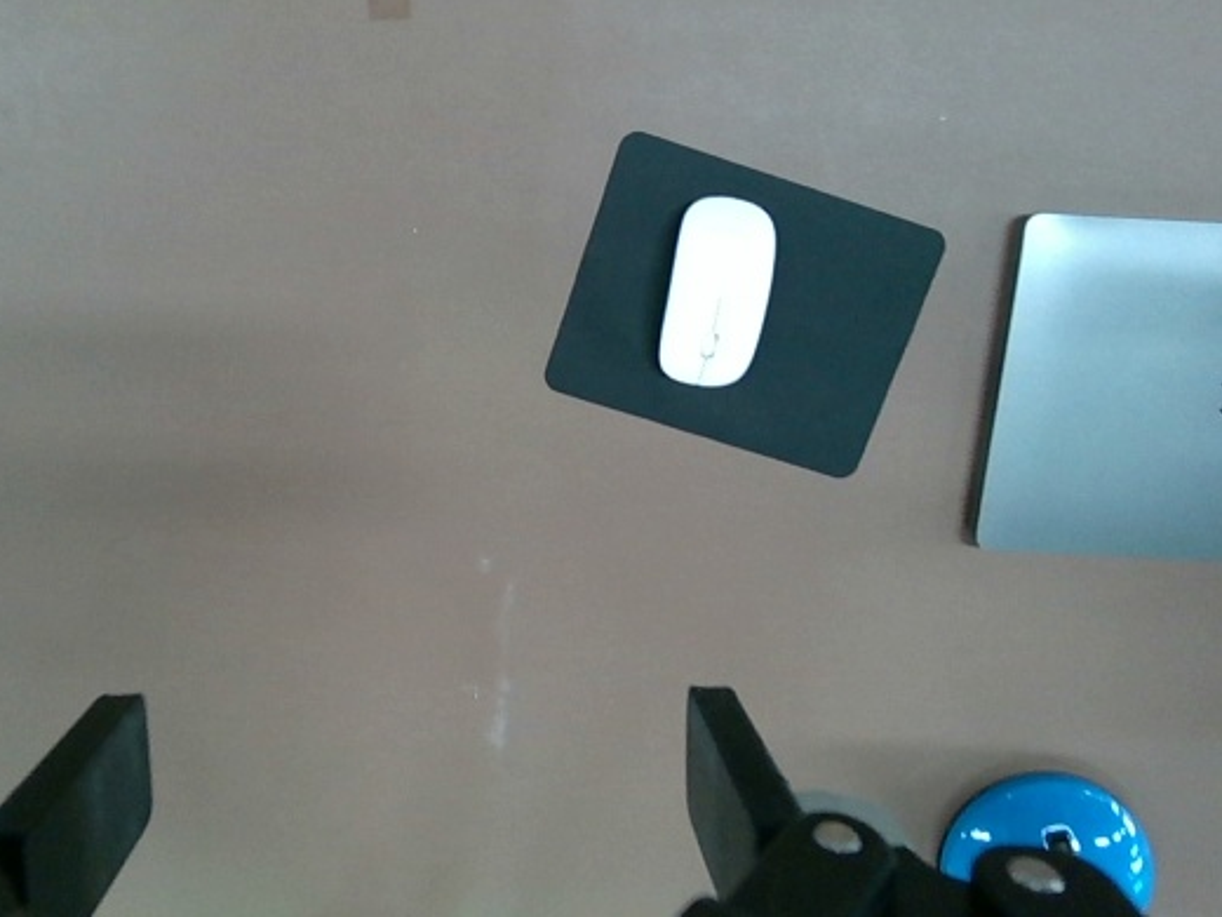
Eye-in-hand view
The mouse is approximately 5.7 centimetres in width.
